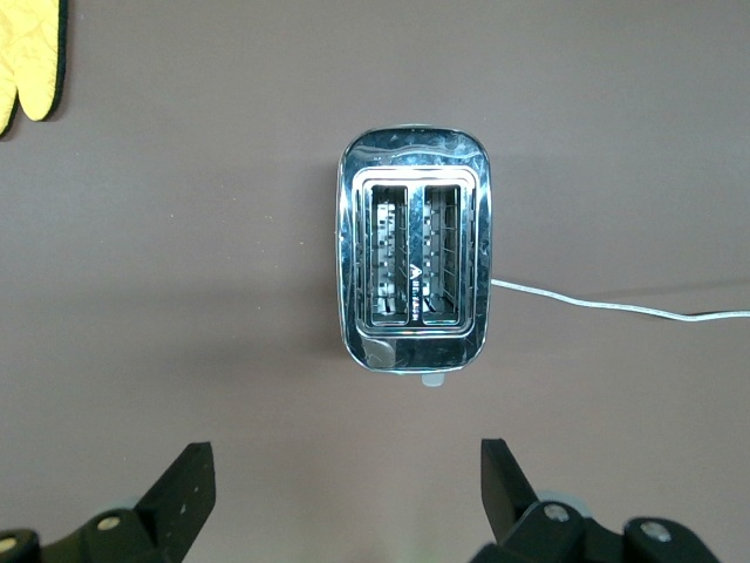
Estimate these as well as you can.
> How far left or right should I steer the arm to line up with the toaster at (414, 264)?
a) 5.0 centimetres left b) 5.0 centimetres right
b
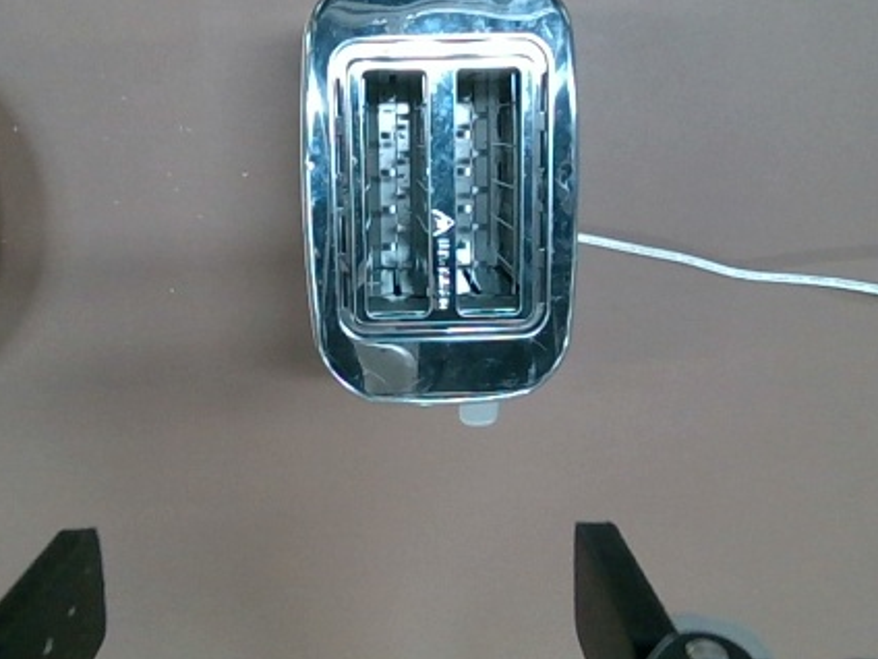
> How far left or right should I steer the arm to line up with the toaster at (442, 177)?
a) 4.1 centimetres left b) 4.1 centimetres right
b
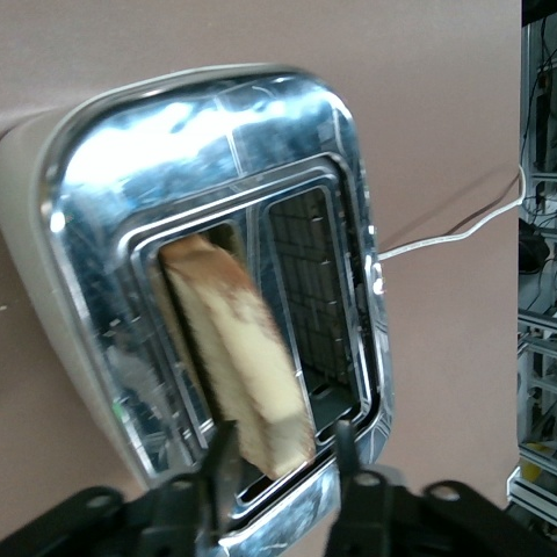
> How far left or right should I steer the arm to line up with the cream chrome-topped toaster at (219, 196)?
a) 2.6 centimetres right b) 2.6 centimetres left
b
